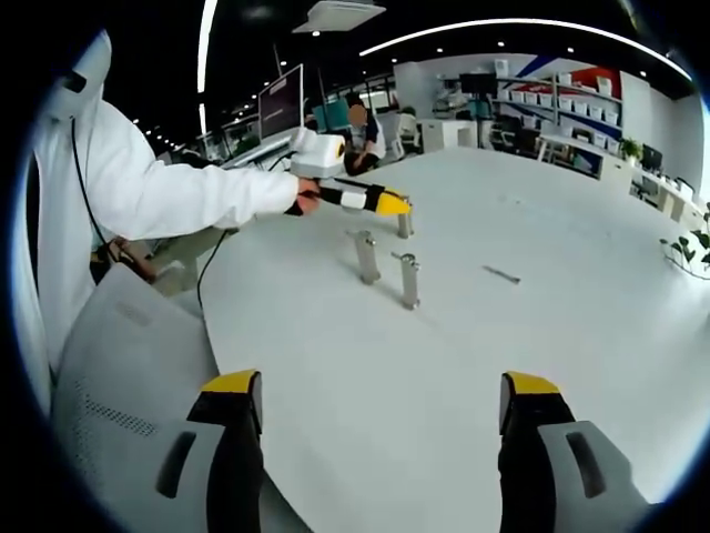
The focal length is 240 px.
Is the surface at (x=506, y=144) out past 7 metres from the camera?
no
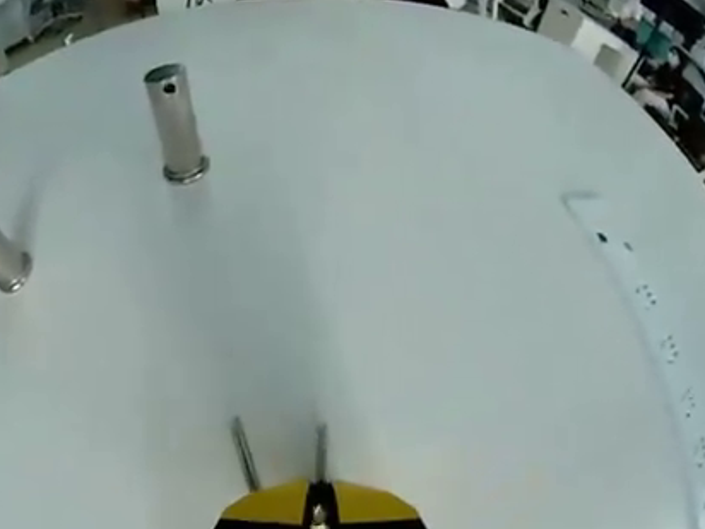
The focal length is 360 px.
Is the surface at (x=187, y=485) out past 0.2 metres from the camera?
no
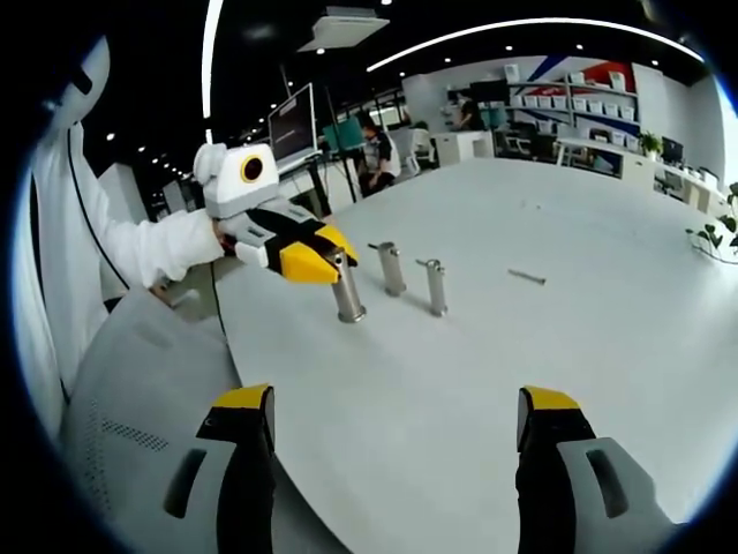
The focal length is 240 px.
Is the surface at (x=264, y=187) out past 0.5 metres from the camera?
no
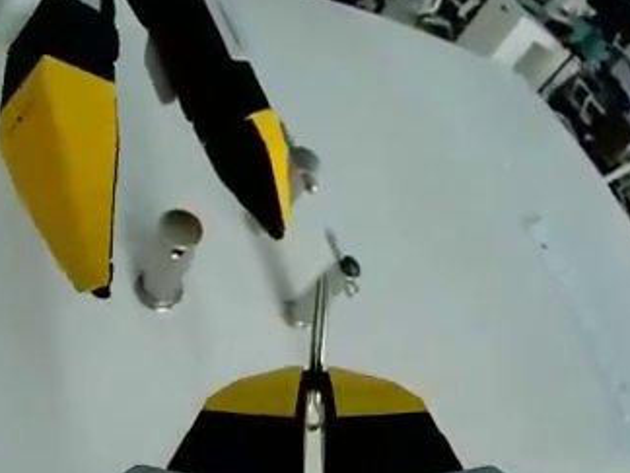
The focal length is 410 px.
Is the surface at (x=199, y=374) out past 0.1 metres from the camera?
yes
